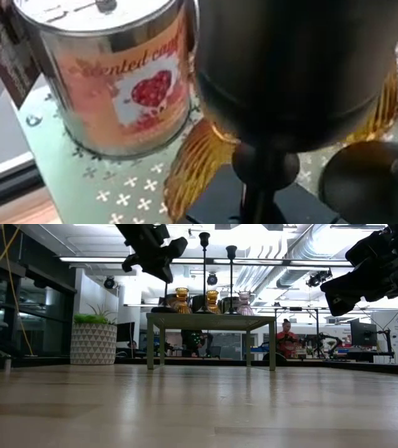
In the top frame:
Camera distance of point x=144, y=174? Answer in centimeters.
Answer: Approximately 22.6 cm.
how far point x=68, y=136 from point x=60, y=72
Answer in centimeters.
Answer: Approximately 7.5 cm.
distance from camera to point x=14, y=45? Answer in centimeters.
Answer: Approximately 18.7 cm.
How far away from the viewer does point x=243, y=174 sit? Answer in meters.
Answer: Approximately 0.085 m.
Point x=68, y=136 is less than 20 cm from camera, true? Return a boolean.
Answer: False
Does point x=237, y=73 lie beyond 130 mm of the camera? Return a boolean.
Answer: False
